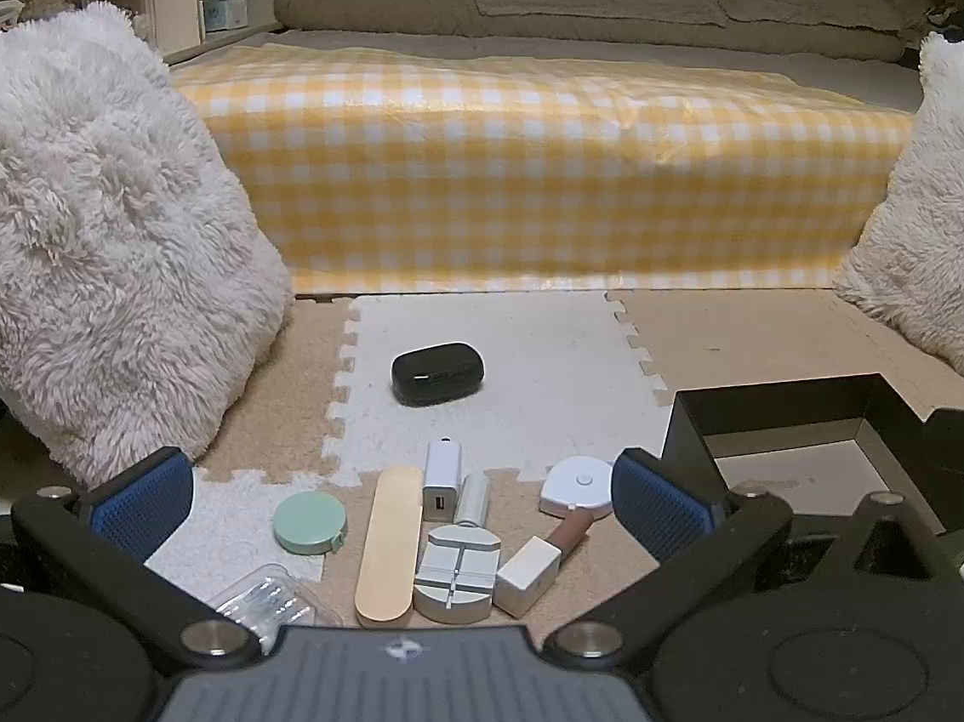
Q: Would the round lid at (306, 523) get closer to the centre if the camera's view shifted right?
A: no
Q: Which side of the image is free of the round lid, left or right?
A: right
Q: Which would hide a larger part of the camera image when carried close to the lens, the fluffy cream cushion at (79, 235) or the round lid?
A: the fluffy cream cushion
